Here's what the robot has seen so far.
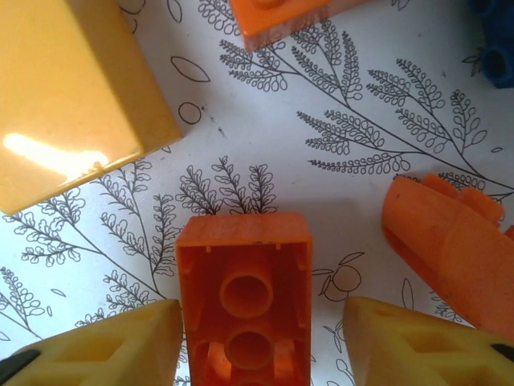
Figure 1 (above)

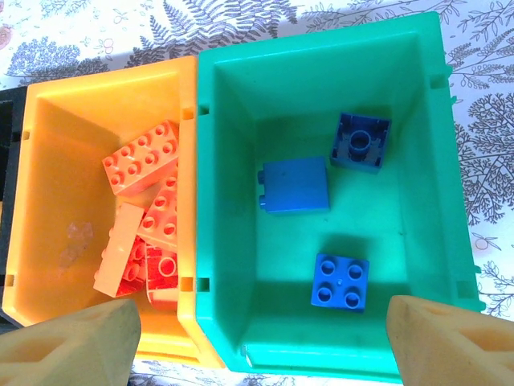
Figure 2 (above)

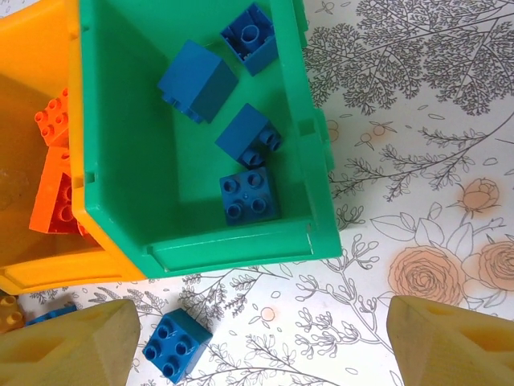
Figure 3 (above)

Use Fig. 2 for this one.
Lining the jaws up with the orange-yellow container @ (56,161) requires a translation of fourteen centimetres left and zero centimetres up.
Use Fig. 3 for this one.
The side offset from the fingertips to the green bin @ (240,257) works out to one centimetre left.
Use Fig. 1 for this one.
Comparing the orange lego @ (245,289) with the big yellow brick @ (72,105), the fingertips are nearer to the orange lego.
